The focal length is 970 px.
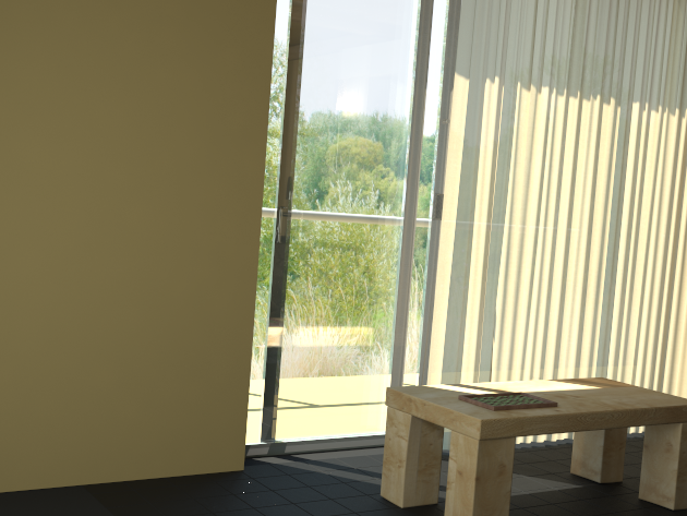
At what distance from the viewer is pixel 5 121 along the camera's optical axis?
10.2ft

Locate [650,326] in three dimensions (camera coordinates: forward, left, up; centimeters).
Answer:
(483, -152, -34)

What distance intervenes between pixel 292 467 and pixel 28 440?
1049 millimetres

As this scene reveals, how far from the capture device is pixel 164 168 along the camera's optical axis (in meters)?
3.42

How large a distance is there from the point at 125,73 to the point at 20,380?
3.62 feet

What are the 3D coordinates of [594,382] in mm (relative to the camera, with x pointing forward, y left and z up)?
(3961, -1020, -505)

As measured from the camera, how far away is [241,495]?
3.39m

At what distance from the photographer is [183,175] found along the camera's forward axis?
11.4ft

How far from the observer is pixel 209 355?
358 cm

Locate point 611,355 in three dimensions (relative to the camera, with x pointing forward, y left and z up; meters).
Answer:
(4.73, -1.30, -0.47)

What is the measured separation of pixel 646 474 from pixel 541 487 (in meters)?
0.40

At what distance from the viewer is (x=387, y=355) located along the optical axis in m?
4.24

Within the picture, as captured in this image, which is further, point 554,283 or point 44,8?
point 554,283

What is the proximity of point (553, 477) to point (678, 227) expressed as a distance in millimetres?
1611

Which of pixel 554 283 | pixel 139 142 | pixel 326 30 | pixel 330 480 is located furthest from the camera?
pixel 554 283

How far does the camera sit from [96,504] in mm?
3172

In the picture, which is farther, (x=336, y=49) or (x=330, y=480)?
(x=336, y=49)

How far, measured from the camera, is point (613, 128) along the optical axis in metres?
4.58

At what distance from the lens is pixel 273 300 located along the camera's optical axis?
3908mm

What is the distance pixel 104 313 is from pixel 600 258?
242cm

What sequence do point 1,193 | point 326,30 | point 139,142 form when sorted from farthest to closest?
point 326,30
point 139,142
point 1,193

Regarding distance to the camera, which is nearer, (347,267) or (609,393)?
(609,393)

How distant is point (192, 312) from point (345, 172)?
3.08 feet
